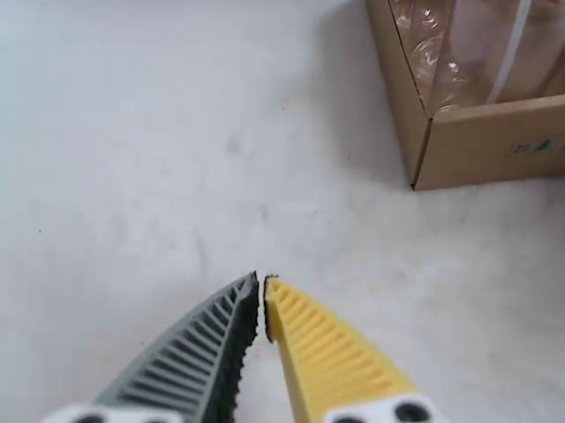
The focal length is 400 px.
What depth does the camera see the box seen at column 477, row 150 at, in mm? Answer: 165 mm
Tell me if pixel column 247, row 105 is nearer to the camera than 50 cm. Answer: yes
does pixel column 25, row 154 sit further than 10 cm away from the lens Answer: yes
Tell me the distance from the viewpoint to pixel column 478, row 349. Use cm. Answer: 16 cm
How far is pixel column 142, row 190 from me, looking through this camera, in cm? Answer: 22 cm
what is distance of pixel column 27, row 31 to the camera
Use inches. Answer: 12 in
